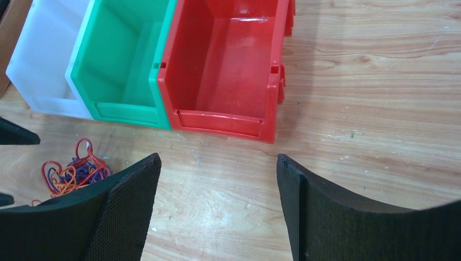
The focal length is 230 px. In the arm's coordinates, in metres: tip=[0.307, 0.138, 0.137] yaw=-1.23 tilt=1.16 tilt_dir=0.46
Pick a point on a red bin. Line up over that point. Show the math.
Red bin: at (221, 73)
Spot straight below the gripper: (254, 175)
Offset right in the picture: about -0.038 m
Offset up in the picture: about 0.132 m
Picture right, in the arm's axes = (cos(yaw), sin(yaw)) = (cos(-1.23), sin(-1.23)) = (0.334, -0.942)
Picture up, in the arm's axes = (-sin(yaw), cos(yaw)) = (0.942, 0.334)
Move = offset right * picture right + offset up * picture up = -0.038 * (0.334, -0.942) + 0.132 * (0.942, 0.334) = (0.112, 0.080) m
New position = tip + move = (0.307, 0.138) + (0.112, 0.080) = (0.419, 0.218) m
Distance to move = sqrt(0.112^2 + 0.080^2) = 0.138 m
Lined up already (within 0.02 m)? 0.138 >= 0.02, so no
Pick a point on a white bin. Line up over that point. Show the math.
White bin: at (39, 62)
Spot straight below the gripper: (254, 175)
Offset right in the picture: about -0.303 m
Offset up in the picture: about 0.166 m
Picture right, in the arm's axes = (cos(yaw), sin(yaw)) = (cos(-1.23), sin(-1.23)) = (0.334, -0.942)
Picture up, in the arm's axes = (-sin(yaw), cos(yaw)) = (0.942, 0.334)
Move = offset right * picture right + offset up * picture up = -0.303 * (0.334, -0.942) + 0.166 * (0.942, 0.334) = (0.055, 0.341) m
New position = tip + move = (0.307, 0.138) + (0.055, 0.341) = (0.362, 0.479) m
Distance to move = sqrt(0.055^2 + 0.341^2) = 0.345 m
Lined up already (within 0.02 m)? 0.345 >= 0.02, so no
